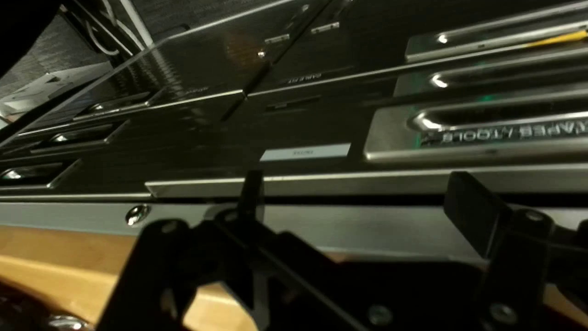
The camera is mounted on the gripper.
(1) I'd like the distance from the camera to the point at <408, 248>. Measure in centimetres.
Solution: Looks like 16.5 cm.
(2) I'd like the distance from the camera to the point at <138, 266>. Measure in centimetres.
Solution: Looks like 8.9 cm.
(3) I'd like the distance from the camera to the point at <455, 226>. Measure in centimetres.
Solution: Looks like 16.7 cm.
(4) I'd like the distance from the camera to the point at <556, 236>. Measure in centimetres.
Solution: Looks like 11.3 cm.
